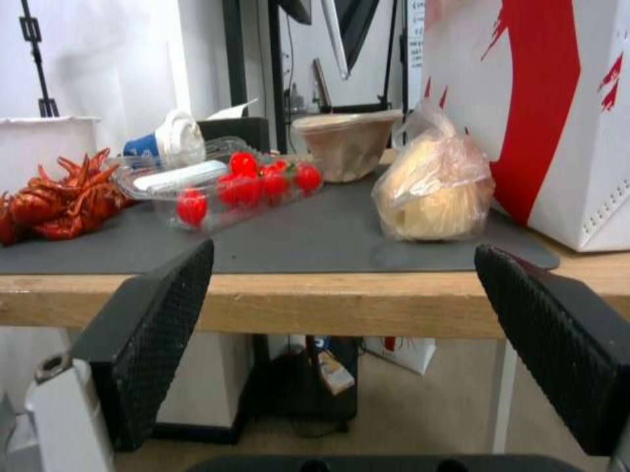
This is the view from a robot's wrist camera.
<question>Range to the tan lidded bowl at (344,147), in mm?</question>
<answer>417 mm.</answer>
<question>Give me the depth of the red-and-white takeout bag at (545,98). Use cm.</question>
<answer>21.6 cm.</answer>
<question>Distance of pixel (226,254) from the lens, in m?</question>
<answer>0.258 m.</answer>
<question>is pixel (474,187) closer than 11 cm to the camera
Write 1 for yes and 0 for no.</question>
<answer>0</answer>
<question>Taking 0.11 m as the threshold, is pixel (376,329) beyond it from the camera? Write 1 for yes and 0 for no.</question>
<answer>1</answer>
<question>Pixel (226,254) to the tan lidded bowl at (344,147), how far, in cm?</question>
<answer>21.7 cm.</answer>
